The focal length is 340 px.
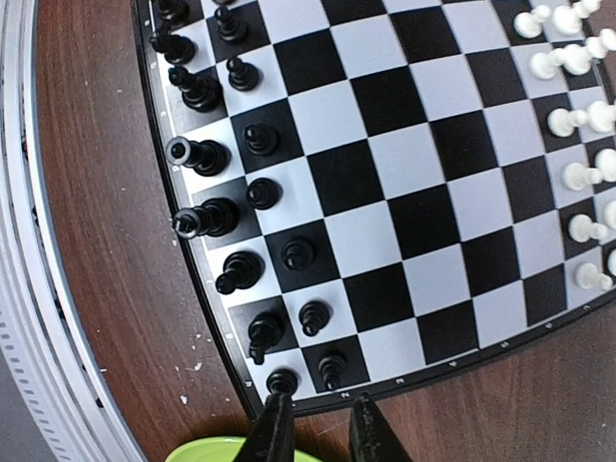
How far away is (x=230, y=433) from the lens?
0.204 metres

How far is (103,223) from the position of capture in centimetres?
19.4

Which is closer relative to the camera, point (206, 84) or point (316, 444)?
point (206, 84)

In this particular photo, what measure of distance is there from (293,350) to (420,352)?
0.069 metres

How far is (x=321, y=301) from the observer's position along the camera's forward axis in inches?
6.68

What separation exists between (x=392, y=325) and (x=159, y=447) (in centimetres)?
20.8

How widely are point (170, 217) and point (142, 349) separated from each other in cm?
9.5

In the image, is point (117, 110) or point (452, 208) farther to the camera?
point (117, 110)

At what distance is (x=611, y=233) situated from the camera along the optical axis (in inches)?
5.93

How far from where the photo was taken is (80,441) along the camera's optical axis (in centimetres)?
22.0

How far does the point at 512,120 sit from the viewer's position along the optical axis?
151 millimetres

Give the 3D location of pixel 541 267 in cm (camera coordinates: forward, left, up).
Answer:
(15.8, -13.0, -2.1)

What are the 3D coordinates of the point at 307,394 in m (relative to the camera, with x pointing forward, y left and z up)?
(0.177, 0.001, -0.093)

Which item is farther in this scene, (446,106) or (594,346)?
(594,346)

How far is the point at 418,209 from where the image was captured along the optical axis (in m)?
0.160

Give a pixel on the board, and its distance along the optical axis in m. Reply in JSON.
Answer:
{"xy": [385, 163], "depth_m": 0.159}

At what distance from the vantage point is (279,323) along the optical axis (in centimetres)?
17.2

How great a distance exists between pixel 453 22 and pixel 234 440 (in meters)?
0.277
